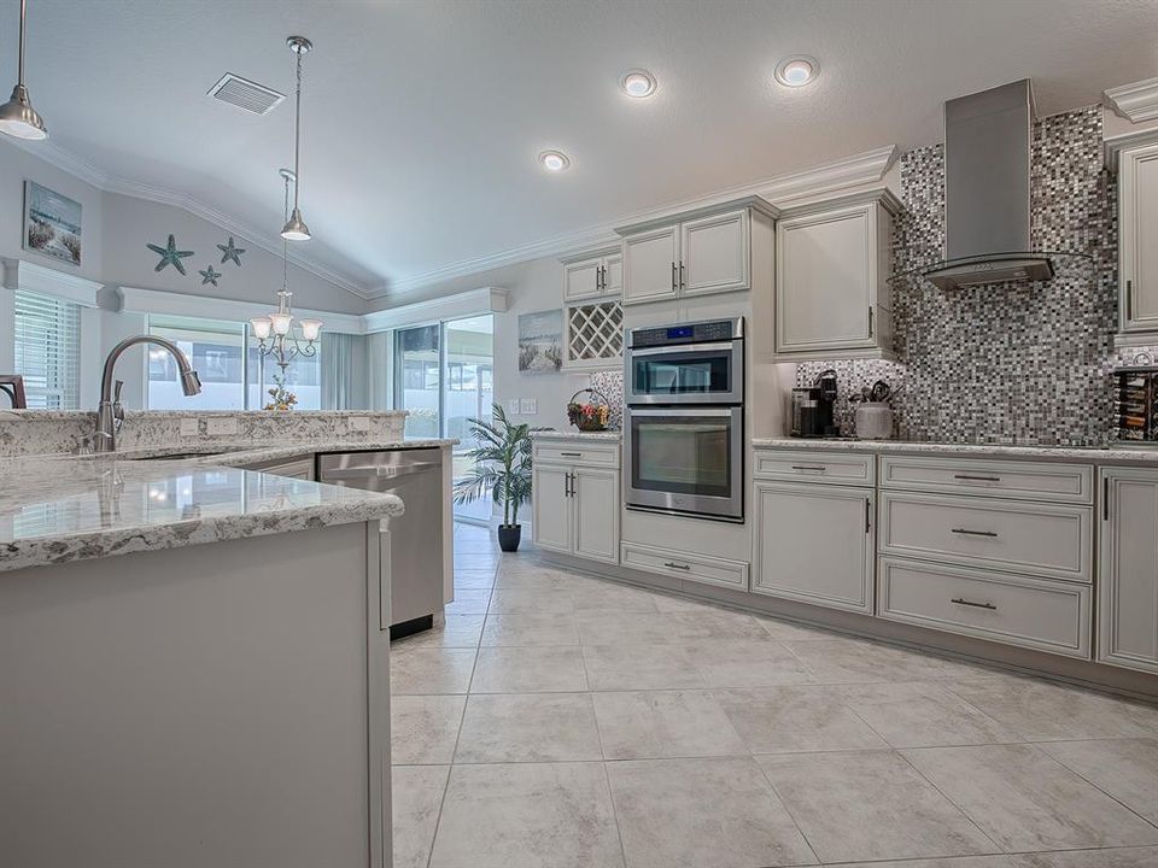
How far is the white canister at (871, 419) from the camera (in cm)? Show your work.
Endpoints: (854, 421), (893, 421)
True size ≈ 20.7 cm
Size in the image = 893 − 854 = 39 px
Focal length ≈ 630 px
Distance from the camera = focal length × true size ÷ size in the image = 630 × 20.7 ÷ 39 = 334.4 cm
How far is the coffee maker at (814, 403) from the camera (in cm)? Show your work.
Endpoints: (825, 369), (825, 437)
True size ≈ 38.3 cm
Size in the image = 437 − 369 = 68 px
Distance from the camera = focal length × true size ÷ size in the image = 630 × 38.3 ÷ 68 = 354.8 cm
